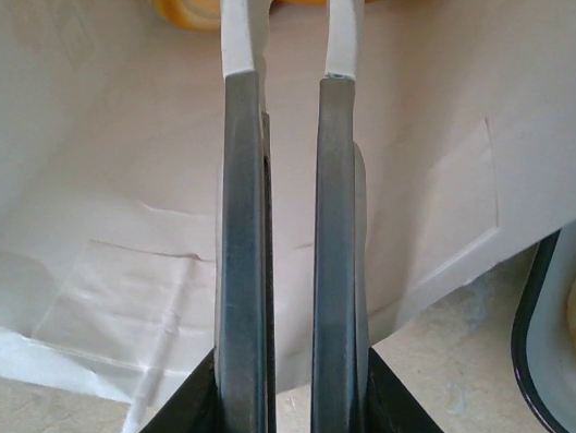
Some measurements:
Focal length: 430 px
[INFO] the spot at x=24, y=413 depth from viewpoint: 24.6 centimetres
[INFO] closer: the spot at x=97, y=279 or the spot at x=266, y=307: The spot at x=266, y=307
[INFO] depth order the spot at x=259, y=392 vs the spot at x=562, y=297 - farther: The spot at x=562, y=297
